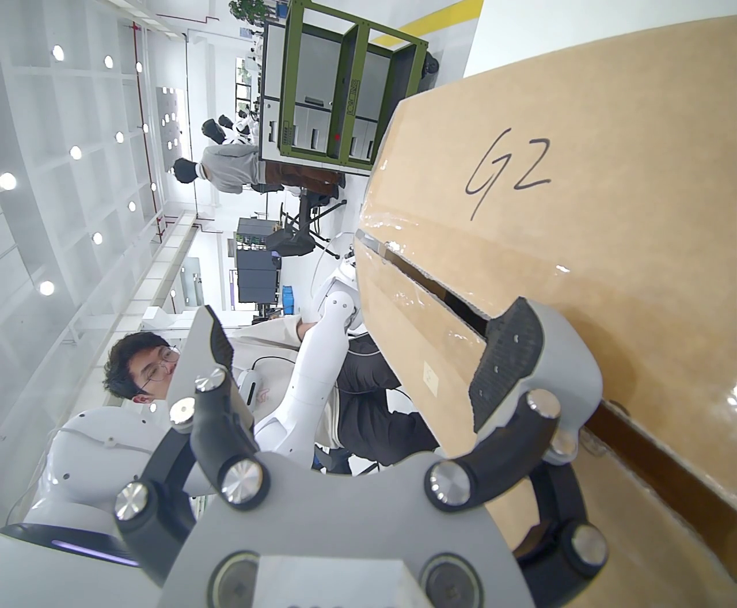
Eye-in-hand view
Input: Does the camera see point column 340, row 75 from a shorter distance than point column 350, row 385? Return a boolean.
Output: False
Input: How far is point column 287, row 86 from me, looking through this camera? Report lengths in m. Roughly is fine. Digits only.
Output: 1.3
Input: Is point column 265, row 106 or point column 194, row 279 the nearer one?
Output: point column 265, row 106
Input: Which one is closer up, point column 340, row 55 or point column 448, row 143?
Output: point column 448, row 143
